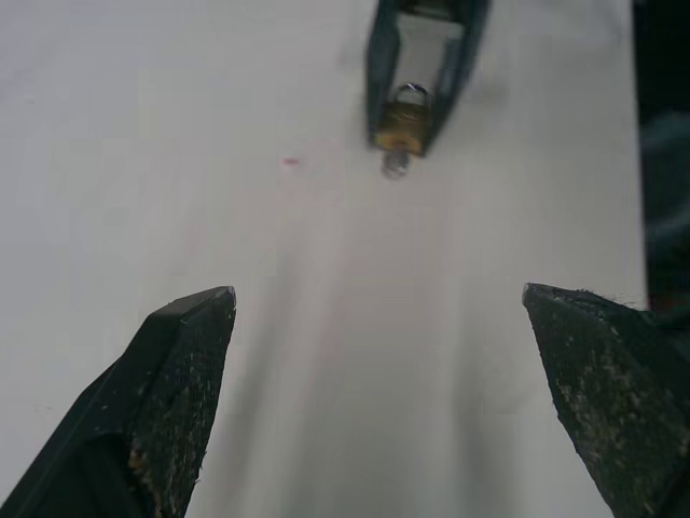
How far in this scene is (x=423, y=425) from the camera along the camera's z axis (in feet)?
0.477

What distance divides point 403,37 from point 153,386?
0.168 m

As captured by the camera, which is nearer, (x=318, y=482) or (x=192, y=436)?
(x=192, y=436)

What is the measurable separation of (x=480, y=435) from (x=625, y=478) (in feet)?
0.253

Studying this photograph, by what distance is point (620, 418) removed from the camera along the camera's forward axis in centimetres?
6.9

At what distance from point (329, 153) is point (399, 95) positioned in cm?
4.2

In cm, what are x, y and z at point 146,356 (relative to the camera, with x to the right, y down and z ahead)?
(-3.1, 1.5, 6.6)

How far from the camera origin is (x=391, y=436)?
0.474 ft

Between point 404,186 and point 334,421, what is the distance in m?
0.105

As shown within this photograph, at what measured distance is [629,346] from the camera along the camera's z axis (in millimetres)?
67

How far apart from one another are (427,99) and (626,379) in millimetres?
149

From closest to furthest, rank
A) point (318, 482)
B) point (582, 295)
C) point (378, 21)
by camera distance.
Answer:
point (582, 295), point (318, 482), point (378, 21)

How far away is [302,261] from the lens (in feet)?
0.590

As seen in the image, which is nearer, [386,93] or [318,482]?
[318,482]

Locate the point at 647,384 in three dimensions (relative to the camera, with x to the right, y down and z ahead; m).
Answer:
(0.045, 0.019, 0.063)

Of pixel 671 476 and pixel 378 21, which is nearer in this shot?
pixel 671 476

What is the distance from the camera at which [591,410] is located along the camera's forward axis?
0.250ft

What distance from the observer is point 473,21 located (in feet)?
0.556

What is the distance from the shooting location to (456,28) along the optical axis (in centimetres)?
17.0

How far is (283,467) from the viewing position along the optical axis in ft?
0.465

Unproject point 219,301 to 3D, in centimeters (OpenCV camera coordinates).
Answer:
(-2.7, 0.9, 9.3)

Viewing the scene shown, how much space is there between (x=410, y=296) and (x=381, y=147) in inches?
3.04

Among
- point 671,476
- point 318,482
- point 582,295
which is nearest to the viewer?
point 671,476
